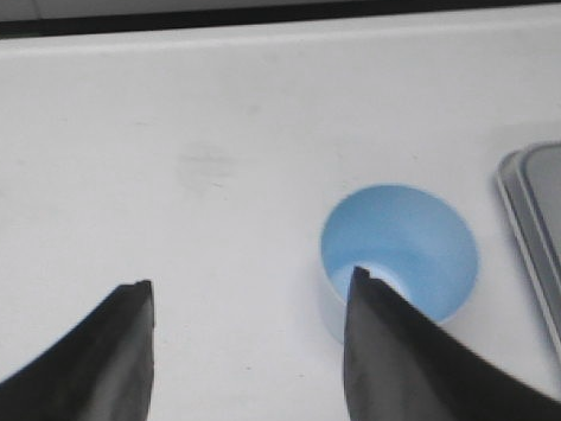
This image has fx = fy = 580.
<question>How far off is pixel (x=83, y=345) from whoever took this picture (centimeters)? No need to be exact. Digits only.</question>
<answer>9</answer>
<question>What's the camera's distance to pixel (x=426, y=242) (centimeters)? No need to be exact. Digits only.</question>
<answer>32</answer>
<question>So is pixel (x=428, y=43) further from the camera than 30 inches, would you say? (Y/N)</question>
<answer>N</answer>
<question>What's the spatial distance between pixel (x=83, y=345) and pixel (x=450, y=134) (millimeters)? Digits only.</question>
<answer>360</answer>
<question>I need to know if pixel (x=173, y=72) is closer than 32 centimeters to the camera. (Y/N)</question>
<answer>N</answer>
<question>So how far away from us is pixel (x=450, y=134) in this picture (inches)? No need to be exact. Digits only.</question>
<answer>16</answer>
